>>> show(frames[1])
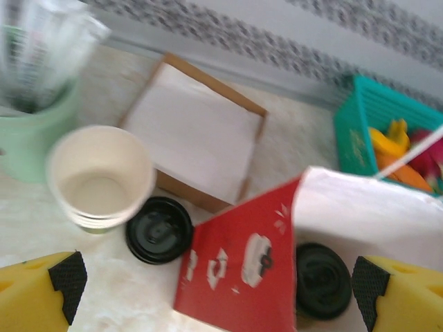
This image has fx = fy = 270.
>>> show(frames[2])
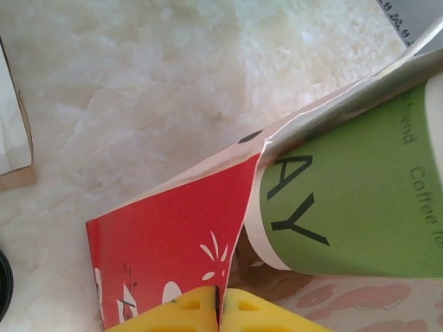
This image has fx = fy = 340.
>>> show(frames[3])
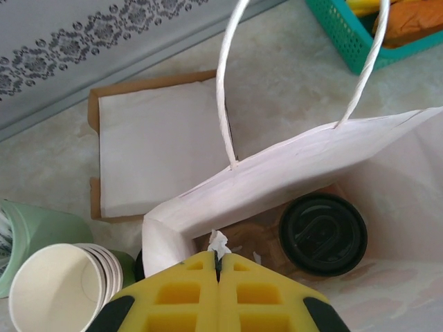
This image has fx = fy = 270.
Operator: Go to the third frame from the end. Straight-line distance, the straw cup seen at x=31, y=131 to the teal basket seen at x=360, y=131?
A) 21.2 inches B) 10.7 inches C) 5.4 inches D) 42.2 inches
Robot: A) 21.2 inches
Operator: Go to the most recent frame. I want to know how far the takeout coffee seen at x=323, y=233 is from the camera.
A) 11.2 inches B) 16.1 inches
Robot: A) 11.2 inches
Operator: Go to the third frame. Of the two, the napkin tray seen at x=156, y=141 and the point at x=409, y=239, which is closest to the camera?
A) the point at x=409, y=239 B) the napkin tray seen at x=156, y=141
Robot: A) the point at x=409, y=239
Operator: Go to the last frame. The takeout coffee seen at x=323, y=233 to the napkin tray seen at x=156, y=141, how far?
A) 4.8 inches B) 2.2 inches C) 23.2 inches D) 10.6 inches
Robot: D) 10.6 inches
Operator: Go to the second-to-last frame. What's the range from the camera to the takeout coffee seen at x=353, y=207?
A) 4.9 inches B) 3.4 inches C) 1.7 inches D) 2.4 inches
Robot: A) 4.9 inches
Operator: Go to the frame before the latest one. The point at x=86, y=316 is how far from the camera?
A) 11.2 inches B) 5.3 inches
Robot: A) 11.2 inches
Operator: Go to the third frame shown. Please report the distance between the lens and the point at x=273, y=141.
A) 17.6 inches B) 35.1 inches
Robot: A) 17.6 inches
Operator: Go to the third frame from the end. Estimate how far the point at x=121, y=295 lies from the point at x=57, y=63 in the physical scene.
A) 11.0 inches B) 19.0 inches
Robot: A) 11.0 inches
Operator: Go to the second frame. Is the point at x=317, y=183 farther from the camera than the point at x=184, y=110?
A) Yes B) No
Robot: B) No
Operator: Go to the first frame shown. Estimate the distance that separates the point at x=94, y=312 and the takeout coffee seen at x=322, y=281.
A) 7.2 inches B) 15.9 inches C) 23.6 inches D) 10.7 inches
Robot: D) 10.7 inches
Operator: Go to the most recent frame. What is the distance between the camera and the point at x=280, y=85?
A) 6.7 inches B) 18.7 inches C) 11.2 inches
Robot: B) 18.7 inches
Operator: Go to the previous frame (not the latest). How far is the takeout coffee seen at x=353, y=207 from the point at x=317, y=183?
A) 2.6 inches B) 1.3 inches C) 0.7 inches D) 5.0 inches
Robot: C) 0.7 inches
